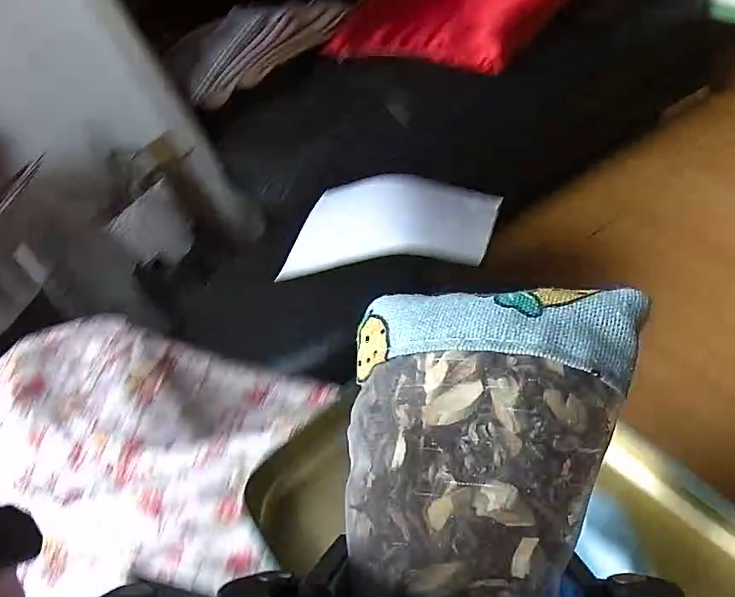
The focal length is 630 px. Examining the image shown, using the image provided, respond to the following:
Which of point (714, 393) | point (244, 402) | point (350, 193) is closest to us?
point (244, 402)

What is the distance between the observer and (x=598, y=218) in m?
1.06

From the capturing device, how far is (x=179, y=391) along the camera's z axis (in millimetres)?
610

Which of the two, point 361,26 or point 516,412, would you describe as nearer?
point 516,412

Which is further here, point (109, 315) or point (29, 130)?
point (109, 315)

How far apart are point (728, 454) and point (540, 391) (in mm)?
691

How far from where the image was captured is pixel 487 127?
99.2cm

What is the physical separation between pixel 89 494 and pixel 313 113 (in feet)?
2.37

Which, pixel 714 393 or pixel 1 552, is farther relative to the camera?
pixel 714 393

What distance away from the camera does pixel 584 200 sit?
1.12 metres

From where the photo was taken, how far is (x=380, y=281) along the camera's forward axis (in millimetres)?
711

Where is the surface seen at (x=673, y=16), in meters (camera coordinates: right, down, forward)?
(0.557, -0.566, 1.040)

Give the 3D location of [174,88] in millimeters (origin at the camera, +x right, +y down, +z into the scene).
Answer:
(-373, -407, 1138)

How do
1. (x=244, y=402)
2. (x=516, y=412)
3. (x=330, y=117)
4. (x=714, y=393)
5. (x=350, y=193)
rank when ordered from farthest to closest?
(x=330, y=117) → (x=350, y=193) → (x=714, y=393) → (x=244, y=402) → (x=516, y=412)

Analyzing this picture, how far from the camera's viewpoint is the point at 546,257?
41.30 inches

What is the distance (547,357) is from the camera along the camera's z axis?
0.11 metres

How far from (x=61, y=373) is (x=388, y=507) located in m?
0.67

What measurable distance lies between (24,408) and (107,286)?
0.59 m

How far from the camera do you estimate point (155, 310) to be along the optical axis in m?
1.21

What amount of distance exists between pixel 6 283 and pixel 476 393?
940 millimetres

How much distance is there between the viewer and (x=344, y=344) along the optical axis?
67.4 centimetres

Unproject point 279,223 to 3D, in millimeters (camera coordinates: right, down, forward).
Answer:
(-131, -112, 937)

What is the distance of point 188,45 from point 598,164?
3.099ft
